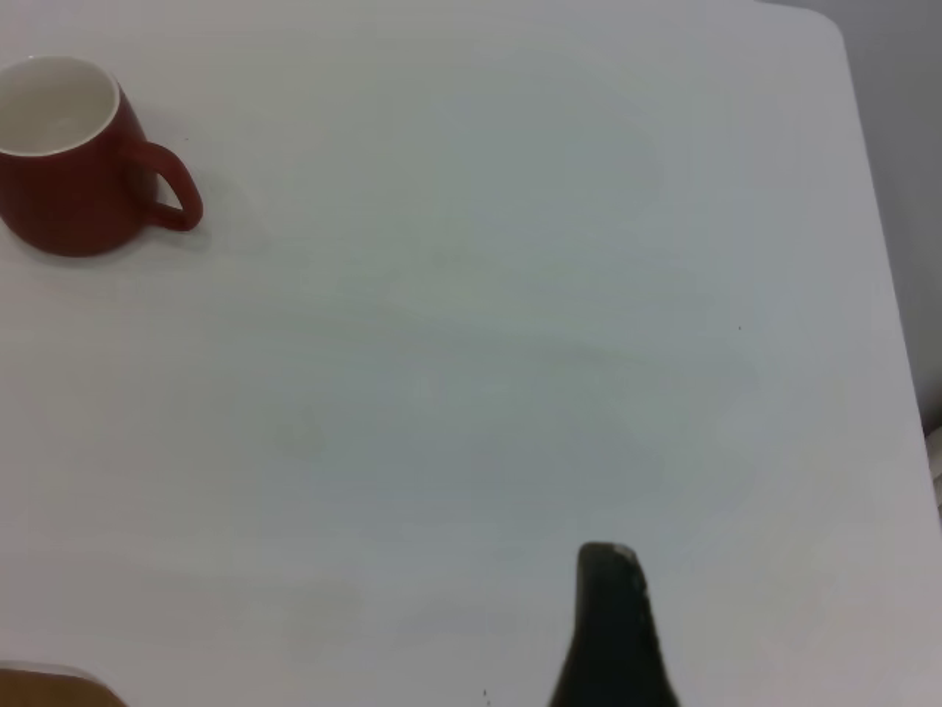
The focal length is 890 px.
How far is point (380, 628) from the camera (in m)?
0.46
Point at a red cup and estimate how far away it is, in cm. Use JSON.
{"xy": [80, 168], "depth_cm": 48.9}
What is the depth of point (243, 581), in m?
0.46
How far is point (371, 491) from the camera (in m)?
0.49
